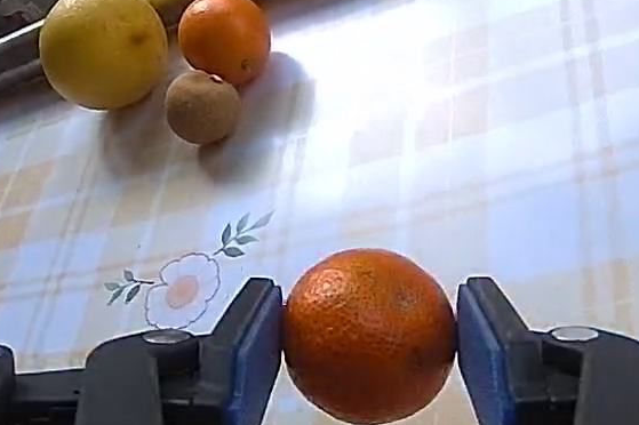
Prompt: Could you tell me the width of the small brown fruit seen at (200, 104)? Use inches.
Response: Maybe 1.1 inches.

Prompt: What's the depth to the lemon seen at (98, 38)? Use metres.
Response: It's roughly 0.339 metres from the lens.

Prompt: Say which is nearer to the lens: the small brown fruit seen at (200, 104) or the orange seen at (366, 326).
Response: I'd say the orange.

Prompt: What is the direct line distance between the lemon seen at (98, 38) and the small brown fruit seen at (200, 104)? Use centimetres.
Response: approx 6.5 centimetres

